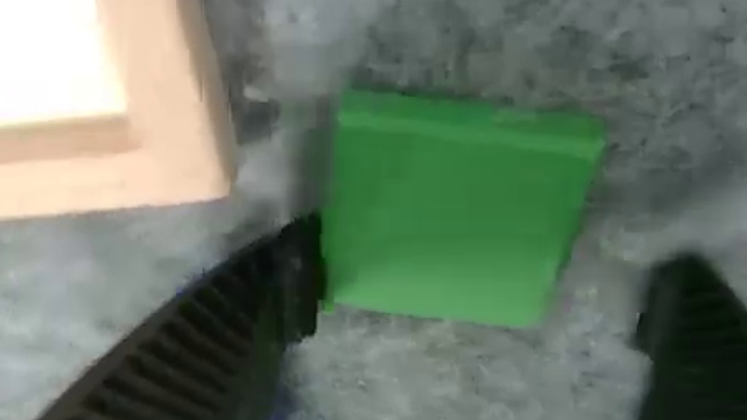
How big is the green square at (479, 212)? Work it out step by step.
Real size: about 3.4 cm
Edges: (329, 196), (578, 224)
Apparent size = sqrt((578 - 329)^2 + (224 - 196)^2) = 251 px
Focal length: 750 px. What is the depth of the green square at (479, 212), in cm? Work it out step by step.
Distance from the camera = focal length * real size / apparent size = 750 * 3.4 / 251 = 10.2 cm
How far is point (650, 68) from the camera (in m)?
0.096
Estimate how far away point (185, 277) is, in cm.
12.4
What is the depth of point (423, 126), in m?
0.095
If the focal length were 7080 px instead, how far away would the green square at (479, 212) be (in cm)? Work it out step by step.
Distance from the camera = focal length * real size / apparent size = 7080 * 3.4 / 251 = 95.9 cm
